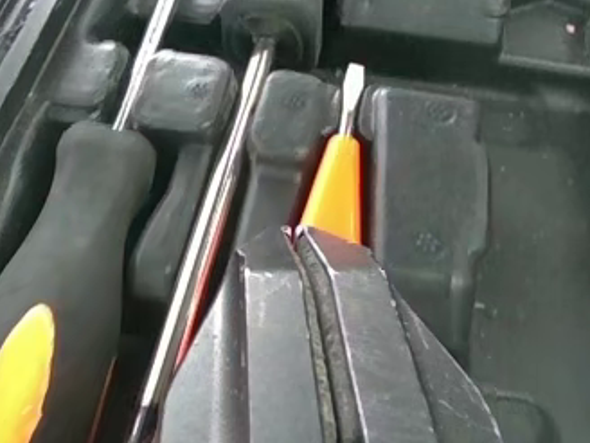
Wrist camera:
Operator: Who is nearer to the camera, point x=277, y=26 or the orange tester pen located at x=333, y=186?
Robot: The orange tester pen located at x=333, y=186.
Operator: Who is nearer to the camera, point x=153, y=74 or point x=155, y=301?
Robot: Point x=155, y=301.
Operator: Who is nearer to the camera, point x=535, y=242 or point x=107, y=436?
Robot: Point x=107, y=436.
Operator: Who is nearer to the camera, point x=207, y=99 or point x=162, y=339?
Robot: Point x=162, y=339.
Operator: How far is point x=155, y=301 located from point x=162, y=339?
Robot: 0.9 centimetres.
